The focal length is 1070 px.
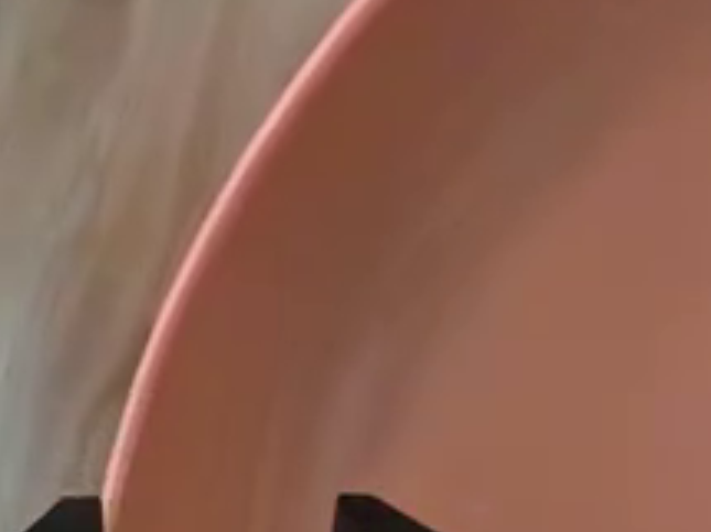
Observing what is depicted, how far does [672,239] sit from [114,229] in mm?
85

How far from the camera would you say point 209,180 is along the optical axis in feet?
0.515

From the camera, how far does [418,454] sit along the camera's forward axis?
171mm

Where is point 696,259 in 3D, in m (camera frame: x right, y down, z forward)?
(0.051, 0.000, 0.180)

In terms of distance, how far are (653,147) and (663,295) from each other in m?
0.024

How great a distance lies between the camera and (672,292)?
18.0cm

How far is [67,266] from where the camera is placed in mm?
153

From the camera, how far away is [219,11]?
0.495 feet

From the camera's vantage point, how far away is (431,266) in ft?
0.532

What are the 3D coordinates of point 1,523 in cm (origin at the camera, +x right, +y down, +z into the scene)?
(-5.5, 4.1, 16.0)

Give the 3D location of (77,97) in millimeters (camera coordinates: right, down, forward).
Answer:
(-39, -23, 147)

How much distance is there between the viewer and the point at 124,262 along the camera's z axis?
0.156m

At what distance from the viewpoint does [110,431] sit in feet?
0.533

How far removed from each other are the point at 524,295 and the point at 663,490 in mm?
45

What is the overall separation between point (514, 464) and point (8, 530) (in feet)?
0.268

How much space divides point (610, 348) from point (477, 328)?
23 mm

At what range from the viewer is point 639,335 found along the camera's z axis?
180 mm
